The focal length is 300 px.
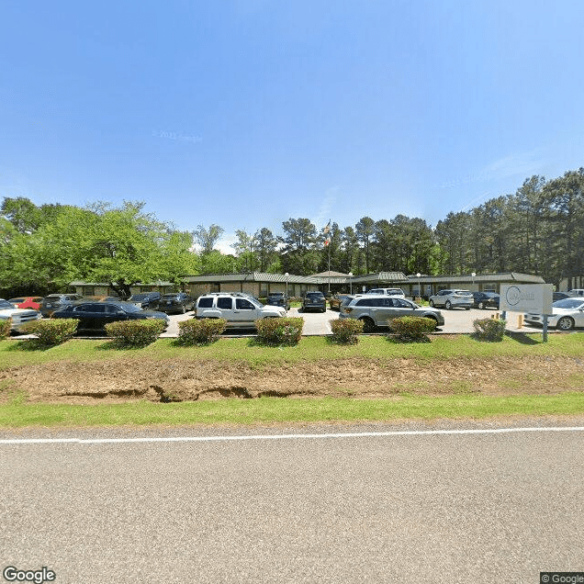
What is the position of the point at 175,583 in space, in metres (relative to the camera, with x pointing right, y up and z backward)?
(-0.92, -2.32, -2.37)

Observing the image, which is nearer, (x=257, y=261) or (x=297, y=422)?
(x=297, y=422)

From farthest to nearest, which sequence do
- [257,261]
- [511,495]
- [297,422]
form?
[257,261], [297,422], [511,495]

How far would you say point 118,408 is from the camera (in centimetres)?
717

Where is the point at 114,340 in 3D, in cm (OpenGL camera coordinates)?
(-734, -200, -1232)

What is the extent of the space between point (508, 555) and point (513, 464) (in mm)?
1908

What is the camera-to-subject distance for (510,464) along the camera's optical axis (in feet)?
13.6

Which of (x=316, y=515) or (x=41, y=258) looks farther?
(x=41, y=258)

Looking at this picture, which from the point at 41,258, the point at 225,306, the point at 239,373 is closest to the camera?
the point at 239,373

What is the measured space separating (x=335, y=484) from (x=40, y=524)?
10.4 feet

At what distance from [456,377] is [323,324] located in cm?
893

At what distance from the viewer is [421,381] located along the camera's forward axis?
380 inches

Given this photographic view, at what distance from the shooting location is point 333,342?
12.1m

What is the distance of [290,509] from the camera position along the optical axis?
3270mm

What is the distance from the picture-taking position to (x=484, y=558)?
102 inches

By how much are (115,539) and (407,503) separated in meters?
3.01

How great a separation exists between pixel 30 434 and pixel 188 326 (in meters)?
6.70

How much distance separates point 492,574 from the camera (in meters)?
2.45

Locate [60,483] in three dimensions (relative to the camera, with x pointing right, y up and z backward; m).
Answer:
(-2.91, -2.41, -3.75)

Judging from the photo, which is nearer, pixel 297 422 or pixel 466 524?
pixel 466 524

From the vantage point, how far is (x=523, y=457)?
4.30 m

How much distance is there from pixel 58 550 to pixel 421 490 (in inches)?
148

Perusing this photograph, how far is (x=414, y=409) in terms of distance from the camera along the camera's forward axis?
656cm
